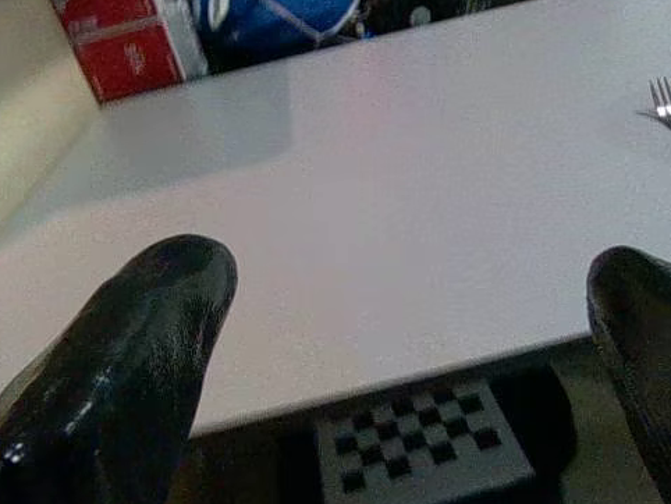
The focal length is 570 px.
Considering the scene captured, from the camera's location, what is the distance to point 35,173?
732 mm

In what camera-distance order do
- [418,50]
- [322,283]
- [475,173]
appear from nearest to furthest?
1. [322,283]
2. [475,173]
3. [418,50]

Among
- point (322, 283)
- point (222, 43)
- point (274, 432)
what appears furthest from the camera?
point (222, 43)

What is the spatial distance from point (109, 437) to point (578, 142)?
1.447 feet

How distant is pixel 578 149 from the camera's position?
425 millimetres

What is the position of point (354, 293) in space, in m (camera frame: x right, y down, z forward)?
(0.012, 0.025, 0.346)

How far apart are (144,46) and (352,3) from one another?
36.0 centimetres

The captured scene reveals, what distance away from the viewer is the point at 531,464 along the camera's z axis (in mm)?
761

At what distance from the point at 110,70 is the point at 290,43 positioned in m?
0.296

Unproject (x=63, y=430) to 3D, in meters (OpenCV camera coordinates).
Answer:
(-0.027, 0.018, 0.060)

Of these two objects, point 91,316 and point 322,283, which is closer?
point 91,316

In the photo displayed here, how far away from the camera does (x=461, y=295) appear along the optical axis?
32.2cm

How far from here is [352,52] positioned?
819 mm

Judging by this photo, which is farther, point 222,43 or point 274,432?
point 222,43

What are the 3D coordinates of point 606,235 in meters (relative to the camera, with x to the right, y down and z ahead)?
(0.164, -0.010, 0.334)

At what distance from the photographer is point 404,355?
295 millimetres

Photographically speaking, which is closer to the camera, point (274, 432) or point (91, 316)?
point (91, 316)

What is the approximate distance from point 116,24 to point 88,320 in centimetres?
93.1

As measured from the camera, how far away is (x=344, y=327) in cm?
32.3

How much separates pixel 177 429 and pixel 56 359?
21 millimetres

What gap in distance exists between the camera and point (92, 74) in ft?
2.975

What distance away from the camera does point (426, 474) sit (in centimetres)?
78.4
